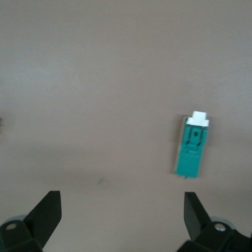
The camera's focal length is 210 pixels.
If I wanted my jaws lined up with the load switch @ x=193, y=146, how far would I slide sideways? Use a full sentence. I need to move sideways to line up with the load switch @ x=193, y=146, and the move is 12.6 centimeters right.
